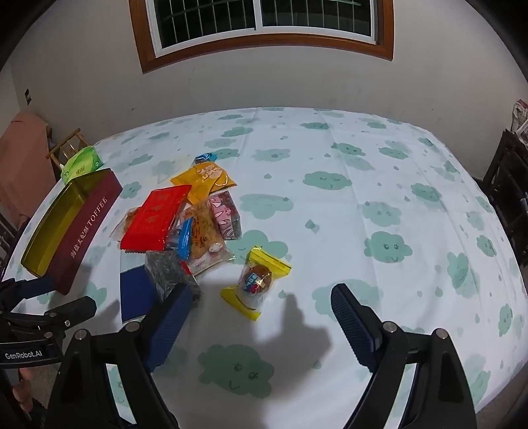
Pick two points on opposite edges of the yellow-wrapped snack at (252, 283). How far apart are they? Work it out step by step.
True size ≈ 6.0 cm
Opposite edges: (236, 308), (272, 256)
Size in the image = √((272 - 236)² + (308 - 256)²) = 63 px
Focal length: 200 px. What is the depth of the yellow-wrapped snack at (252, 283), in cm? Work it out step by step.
Depth = focal length · true size / size in the image = 200 · 6.0 / 63 = 19.0 cm
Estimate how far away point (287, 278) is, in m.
0.194
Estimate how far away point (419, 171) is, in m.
0.293
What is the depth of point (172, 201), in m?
0.231
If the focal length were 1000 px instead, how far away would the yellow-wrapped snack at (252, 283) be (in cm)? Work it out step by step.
Depth = focal length · true size / size in the image = 1000 · 6.0 / 63 = 95.2 cm
